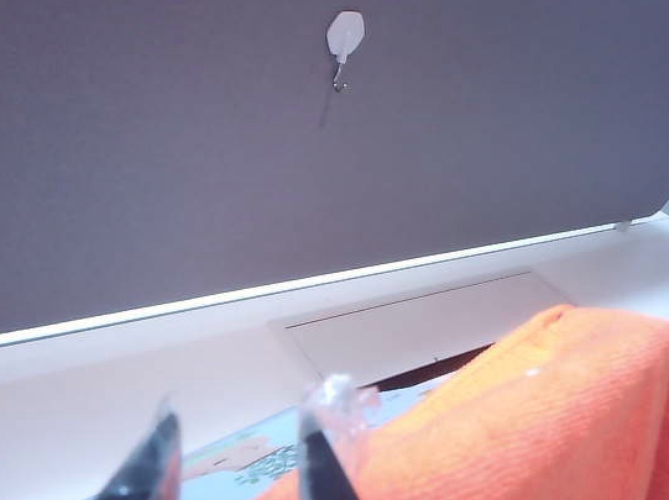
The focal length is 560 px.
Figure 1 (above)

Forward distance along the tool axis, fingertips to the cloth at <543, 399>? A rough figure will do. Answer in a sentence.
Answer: Only counting the approach direction, the cloth at <543, 399> is forward of the fingertip plane by 5 cm.
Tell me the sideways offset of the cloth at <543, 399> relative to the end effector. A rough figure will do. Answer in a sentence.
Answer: Relative to the jaws, the side-to-side position of the cloth at <543, 399> is 8 cm to the right.
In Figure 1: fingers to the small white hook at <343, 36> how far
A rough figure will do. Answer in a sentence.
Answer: Distance from the claw tips to the small white hook at <343, 36> is estimated at 34 cm.
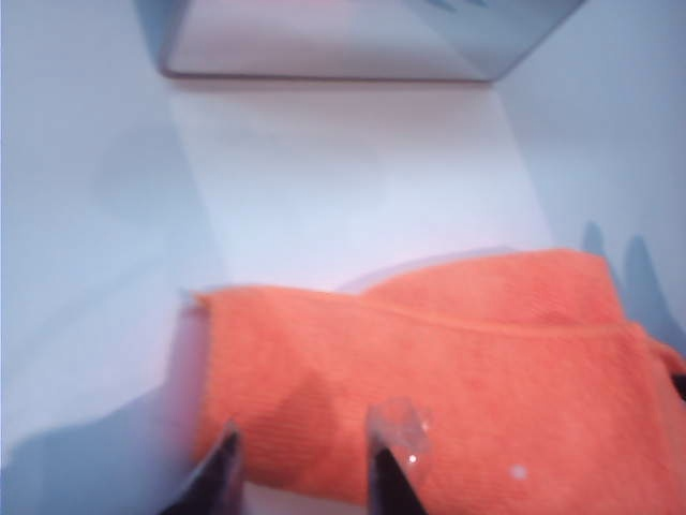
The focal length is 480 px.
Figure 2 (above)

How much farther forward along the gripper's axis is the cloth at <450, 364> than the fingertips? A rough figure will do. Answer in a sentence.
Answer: Ignoring sideways offset, the cloth at <450, 364> is ahead of the fingertips along the gripper's pointing direction by 6 cm.
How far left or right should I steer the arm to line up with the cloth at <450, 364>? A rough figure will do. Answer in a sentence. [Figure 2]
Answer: Measured sideways from the fingers, the position of the cloth at <450, 364> is 4 cm to the right.
